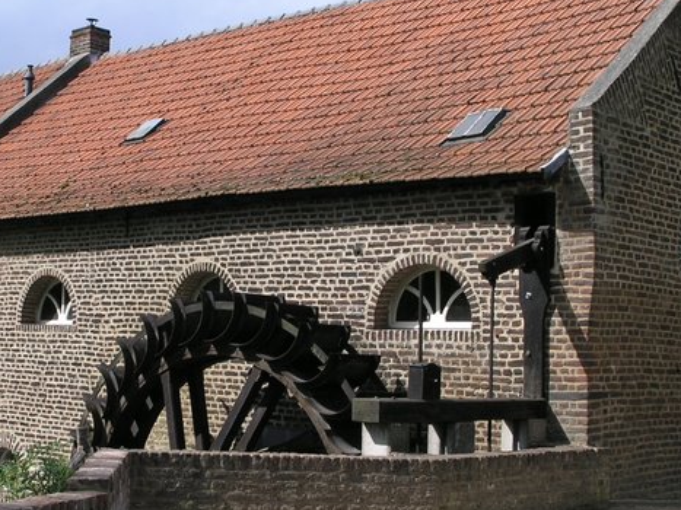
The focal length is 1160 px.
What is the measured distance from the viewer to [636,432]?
12.3 meters

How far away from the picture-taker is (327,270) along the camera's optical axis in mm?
13153

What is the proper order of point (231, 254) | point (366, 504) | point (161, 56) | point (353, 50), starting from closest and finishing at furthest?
1. point (366, 504)
2. point (231, 254)
3. point (353, 50)
4. point (161, 56)

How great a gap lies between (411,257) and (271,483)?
396 cm

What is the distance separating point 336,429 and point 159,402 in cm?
286

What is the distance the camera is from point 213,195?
45.8ft

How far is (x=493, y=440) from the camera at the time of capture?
39.1 feet

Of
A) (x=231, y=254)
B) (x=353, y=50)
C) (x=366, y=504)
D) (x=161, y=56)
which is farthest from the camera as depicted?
(x=161, y=56)

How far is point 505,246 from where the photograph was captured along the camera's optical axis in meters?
11.9

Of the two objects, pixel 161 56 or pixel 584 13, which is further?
pixel 161 56

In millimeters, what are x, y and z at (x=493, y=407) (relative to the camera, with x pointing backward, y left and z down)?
(-10966, -1420, 1425)

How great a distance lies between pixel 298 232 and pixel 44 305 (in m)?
5.12

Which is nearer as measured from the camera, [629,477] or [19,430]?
[629,477]

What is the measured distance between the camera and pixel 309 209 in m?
13.3

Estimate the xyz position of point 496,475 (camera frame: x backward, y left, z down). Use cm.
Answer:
(-997, -132, 188)

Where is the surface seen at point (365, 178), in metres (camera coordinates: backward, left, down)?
(-12.55, -0.26, -0.81)

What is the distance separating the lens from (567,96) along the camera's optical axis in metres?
12.6

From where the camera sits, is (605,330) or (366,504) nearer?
(366,504)

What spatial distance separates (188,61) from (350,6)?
298 cm

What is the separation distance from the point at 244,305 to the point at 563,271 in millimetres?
3170

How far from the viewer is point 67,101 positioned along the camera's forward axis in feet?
68.2

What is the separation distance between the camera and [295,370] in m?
11.8

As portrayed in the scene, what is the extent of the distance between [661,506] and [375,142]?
501 cm
